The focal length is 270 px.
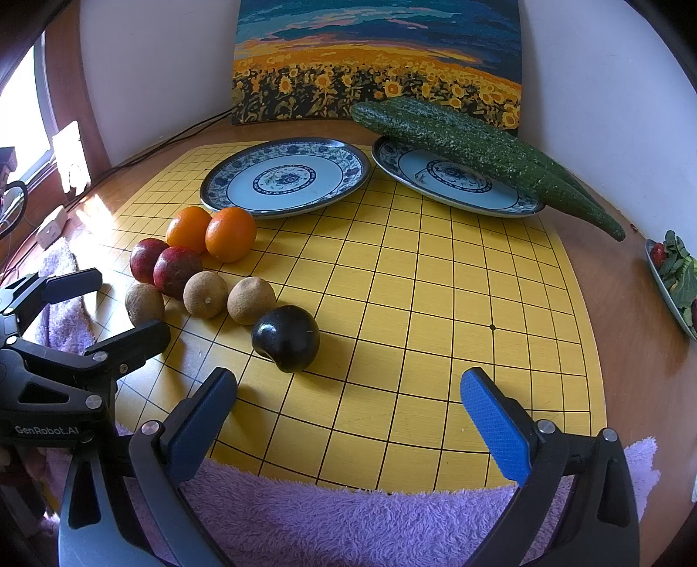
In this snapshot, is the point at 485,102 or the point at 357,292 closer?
the point at 357,292

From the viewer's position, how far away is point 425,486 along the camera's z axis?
84 millimetres

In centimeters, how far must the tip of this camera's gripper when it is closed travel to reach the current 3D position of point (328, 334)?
2.0

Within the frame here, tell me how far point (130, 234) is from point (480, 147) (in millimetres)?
323

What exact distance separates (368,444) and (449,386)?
0.04m

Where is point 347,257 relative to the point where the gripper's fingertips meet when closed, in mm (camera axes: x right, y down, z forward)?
(-2, -58, 32)

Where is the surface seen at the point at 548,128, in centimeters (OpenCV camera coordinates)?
(36.5, -30.0, 31.7)

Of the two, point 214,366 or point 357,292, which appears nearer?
point 214,366

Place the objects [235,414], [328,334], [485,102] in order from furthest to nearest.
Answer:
[485,102] > [328,334] > [235,414]

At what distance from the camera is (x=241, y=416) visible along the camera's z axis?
102 mm

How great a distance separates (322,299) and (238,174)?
17.1cm

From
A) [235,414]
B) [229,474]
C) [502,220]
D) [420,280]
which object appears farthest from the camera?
[502,220]

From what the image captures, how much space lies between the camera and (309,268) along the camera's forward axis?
0.16 m

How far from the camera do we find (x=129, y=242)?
17.8 centimetres

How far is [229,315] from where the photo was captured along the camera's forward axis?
135 millimetres

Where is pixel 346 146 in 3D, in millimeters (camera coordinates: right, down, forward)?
(-2, -144, 237)

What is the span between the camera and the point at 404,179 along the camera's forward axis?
0.18m

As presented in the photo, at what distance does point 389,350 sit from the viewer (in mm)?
124

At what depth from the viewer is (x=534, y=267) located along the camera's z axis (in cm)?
16.1

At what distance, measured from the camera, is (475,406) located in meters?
0.09

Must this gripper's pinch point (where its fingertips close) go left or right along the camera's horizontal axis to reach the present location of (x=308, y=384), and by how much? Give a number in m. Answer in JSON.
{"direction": "left", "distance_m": 0.019}

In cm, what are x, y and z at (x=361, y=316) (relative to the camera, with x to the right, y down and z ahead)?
(0.6, 1.2, 13.6)

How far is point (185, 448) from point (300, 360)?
5.7 centimetres

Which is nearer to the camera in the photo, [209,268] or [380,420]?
[380,420]

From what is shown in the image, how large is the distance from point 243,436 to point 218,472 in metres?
0.02

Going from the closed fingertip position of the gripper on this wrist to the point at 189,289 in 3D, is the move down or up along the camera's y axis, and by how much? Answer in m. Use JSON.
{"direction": "up", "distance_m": 0.038}

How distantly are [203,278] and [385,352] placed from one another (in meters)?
0.10
